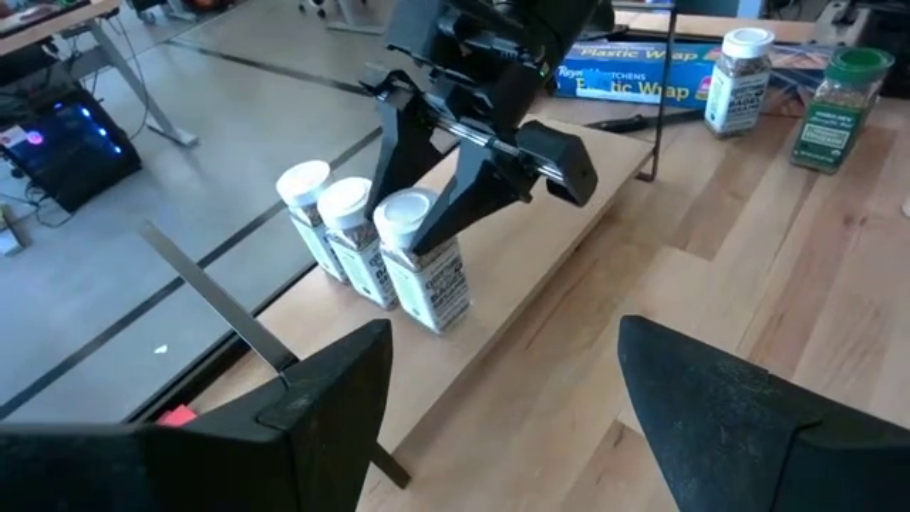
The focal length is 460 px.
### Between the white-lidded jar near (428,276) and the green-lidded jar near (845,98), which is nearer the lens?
white-lidded jar

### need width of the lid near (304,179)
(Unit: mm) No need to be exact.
44

